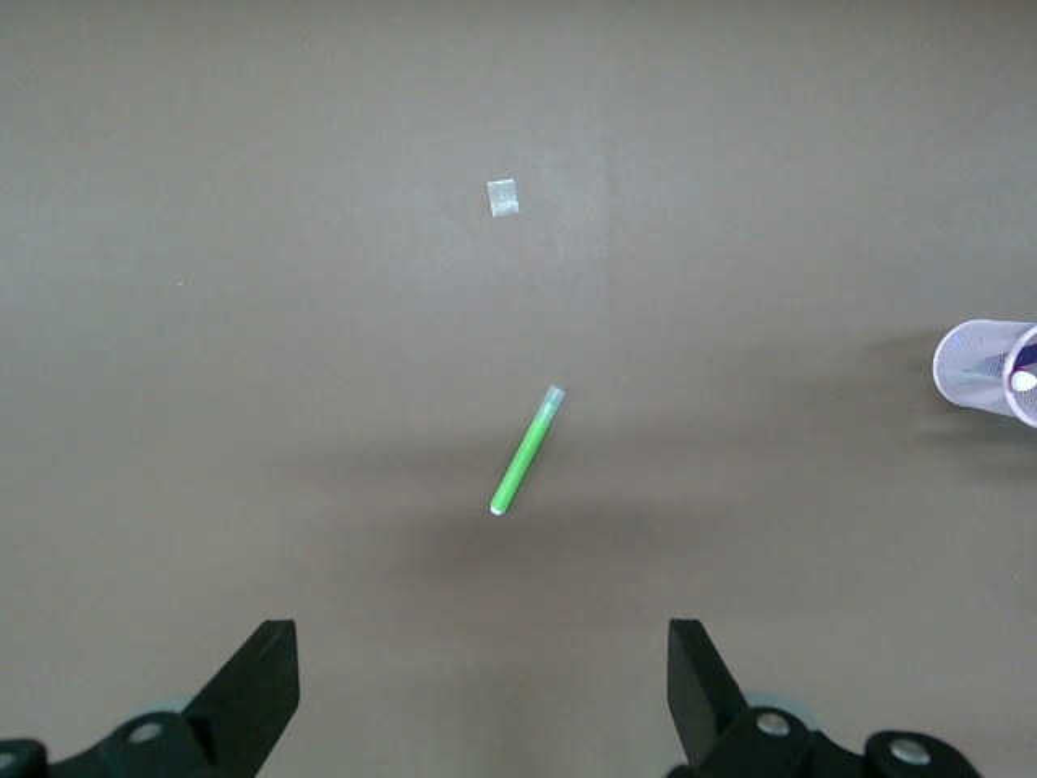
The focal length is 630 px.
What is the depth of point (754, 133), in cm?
54.4
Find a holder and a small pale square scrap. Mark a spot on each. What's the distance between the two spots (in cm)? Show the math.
Holder: pixel (989, 365), depth ≈ 50.6 cm
Small pale square scrap: pixel (504, 198), depth ≈ 55.4 cm
Gap across the image ≈ 42.3 cm
Depth gap = 55.4 − 50.6 = 4.8 cm
Total distance = √(gap across the image² + depth gap²) = √(42.3² + 4.8²) = 42.6 cm
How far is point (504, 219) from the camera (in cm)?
55.7
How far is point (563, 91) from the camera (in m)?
0.54
